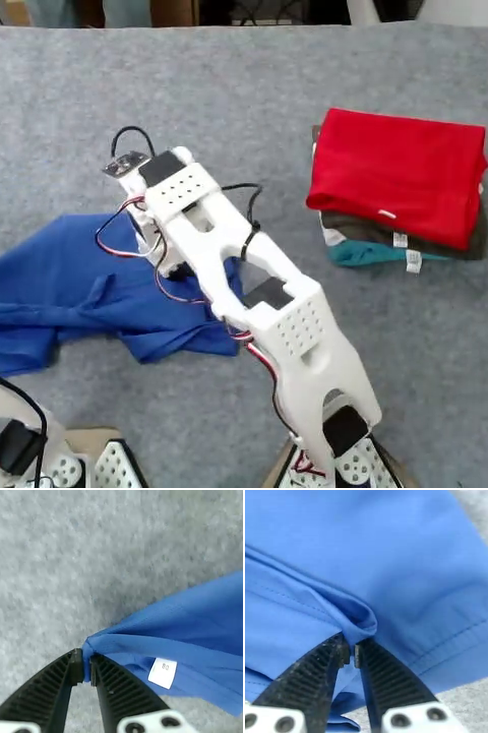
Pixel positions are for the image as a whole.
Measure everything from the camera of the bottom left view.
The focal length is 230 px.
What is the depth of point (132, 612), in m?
0.16
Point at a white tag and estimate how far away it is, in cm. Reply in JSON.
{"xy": [162, 673], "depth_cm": 15.9}
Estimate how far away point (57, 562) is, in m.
0.14
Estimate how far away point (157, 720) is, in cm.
7.2
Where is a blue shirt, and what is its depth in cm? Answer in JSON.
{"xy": [196, 626], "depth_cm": 14.7}
